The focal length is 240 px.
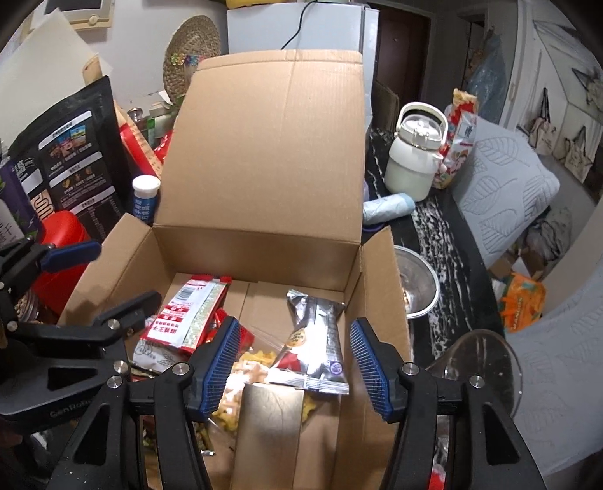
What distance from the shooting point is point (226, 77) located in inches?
9.59

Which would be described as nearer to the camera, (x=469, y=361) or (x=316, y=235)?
(x=469, y=361)

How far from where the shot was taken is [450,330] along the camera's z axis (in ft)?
0.828

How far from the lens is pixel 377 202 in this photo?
1.212 ft

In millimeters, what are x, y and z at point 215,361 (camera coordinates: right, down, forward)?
(-33, 45, 80)

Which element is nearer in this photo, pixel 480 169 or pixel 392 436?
pixel 392 436

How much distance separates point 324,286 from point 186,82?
1.643ft

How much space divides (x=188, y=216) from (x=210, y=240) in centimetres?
3.7

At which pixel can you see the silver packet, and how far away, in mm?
(317, 335), 195 mm

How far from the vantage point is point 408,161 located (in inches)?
14.62

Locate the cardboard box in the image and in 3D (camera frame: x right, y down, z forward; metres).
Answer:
[258, 148], at (-0.044, -0.102, 0.234)

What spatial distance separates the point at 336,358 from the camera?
0.186 metres

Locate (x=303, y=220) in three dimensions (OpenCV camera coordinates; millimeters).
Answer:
(2, -23, 231)

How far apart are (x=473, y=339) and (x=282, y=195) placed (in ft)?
0.703

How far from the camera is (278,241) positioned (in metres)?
0.239

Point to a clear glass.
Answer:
(483, 365)

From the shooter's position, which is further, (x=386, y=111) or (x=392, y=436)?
(x=386, y=111)

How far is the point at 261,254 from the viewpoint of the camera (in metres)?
0.255

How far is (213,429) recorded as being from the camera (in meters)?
0.166

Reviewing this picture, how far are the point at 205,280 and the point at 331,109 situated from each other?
0.251 m

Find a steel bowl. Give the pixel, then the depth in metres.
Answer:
[415,284], 0.269 metres
